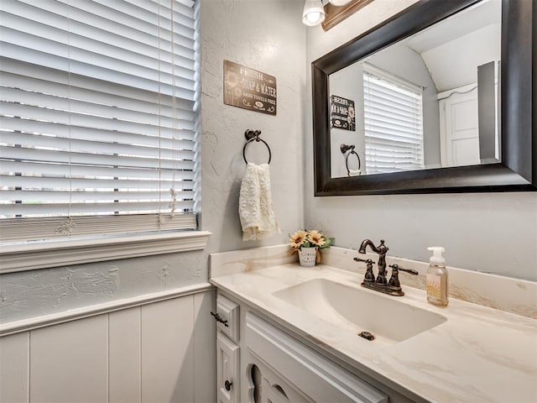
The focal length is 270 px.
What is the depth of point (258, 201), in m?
1.106
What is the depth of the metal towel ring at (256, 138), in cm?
117.6
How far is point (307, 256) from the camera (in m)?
1.230
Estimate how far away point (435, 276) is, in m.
0.768
